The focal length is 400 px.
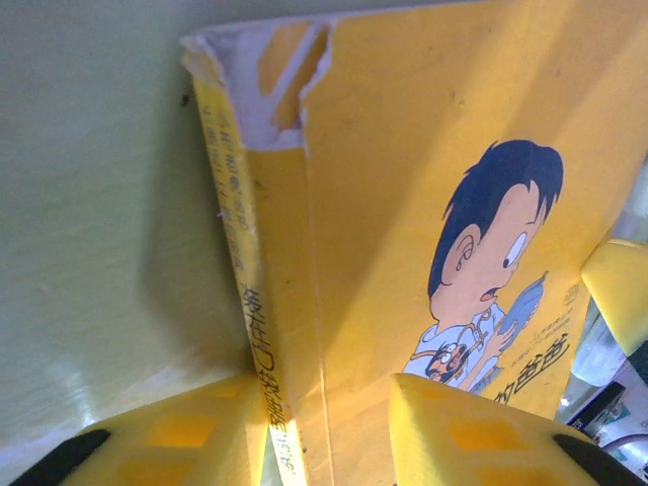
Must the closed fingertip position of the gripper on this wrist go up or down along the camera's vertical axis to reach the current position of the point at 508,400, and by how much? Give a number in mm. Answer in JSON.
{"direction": "down", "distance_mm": 36}

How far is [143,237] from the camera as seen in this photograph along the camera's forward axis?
62 millimetres

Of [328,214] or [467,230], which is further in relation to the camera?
[467,230]

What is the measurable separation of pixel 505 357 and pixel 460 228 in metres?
0.079

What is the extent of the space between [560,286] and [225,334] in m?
0.123

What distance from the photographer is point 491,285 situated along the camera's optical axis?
0.361 ft

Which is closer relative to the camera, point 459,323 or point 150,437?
point 150,437

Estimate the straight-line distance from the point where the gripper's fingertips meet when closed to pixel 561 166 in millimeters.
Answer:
79

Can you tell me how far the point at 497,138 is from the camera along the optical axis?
8.0 cm

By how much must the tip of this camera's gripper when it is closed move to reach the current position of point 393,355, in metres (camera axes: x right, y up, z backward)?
(0.016, 0.003, 0.000)

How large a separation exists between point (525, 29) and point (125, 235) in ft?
0.250

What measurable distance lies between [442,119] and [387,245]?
0.080 ft

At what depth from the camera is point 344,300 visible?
7.6cm

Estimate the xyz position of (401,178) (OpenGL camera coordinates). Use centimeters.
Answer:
(1.3, 1.1, -6.9)

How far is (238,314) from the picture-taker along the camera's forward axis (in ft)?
0.263

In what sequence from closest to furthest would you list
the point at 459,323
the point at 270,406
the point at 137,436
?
1. the point at 137,436
2. the point at 270,406
3. the point at 459,323

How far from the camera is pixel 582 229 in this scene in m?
0.131

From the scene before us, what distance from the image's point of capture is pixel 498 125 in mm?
78

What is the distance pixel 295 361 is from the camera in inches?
2.98

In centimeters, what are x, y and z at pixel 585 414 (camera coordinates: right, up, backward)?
(25.5, -16.7, -38.4)

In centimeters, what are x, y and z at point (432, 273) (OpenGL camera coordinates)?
(2.5, -0.7, -9.0)

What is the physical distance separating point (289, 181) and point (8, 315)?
0.145ft

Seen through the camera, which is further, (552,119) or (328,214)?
(552,119)

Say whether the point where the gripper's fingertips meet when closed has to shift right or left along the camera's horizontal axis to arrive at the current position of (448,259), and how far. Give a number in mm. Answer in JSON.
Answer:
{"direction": "right", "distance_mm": 27}

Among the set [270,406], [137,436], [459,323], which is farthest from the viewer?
[459,323]

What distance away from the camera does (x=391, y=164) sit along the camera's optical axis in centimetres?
6.6
